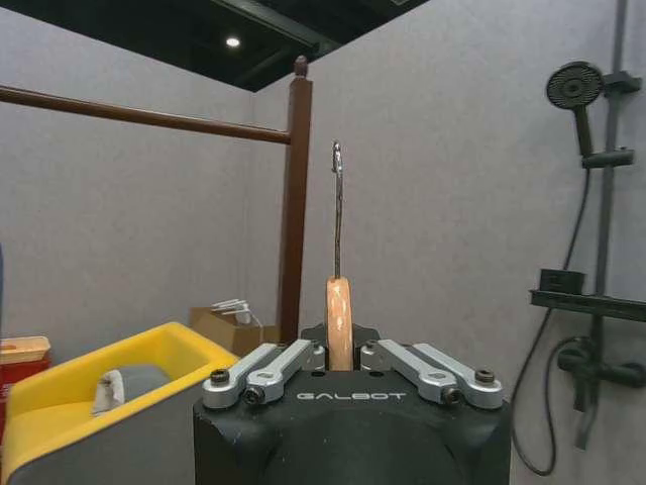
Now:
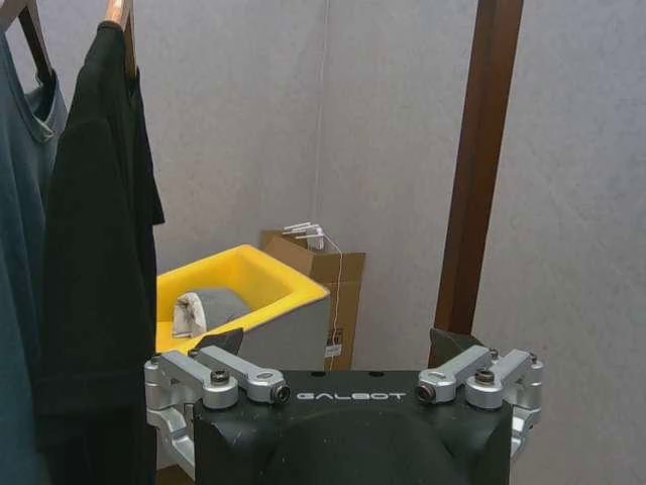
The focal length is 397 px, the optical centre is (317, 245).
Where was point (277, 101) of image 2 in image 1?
[206, 191]
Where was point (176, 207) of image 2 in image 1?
[104, 288]
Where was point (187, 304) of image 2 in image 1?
[109, 382]
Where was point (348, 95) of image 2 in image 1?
[269, 187]
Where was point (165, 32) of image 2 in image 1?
[103, 135]
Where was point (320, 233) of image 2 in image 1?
[246, 309]
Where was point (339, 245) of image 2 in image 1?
[261, 319]
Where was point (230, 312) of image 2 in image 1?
[150, 384]
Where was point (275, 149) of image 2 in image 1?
[204, 233]
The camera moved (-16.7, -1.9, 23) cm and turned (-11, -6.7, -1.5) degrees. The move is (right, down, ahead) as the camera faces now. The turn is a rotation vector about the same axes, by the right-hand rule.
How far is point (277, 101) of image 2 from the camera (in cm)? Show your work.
Same point in image 1: (206, 191)
Lens distortion: small
Corrected for the turn = (206, 191) rotated by (11, 6.7, 1.5) degrees = (253, 110)
Parallax in x = 253 - 277 = -24 px
Pixels from centre = 253 - 317 = -64 px
Depth = (focal length · move right - pixels from centre · move ahead) / parallax = (397 · (-16.7) - (-64) · 23) / (-24) = (-6629.9 - (-1472)) / (-24) = -5157.9 / (-24) = 214.9 cm
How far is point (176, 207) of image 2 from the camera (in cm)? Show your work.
Same point in image 1: (104, 288)
Lens distortion: small
Corrected for the turn = (104, 288) rotated by (11, 6.7, 1.5) degrees = (161, 206)
Parallax in x = 161 - 176 = -15 px
Pixels from centre = 161 - 317 = -156 px
Depth = (focal length · move right - pixels from centre · move ahead) / parallax = (397 · (-16.7) - (-156) · 23) / (-15) = (-6629.9 - (-3588)) / (-15) = -3041.9 / (-15) = 202.8 cm
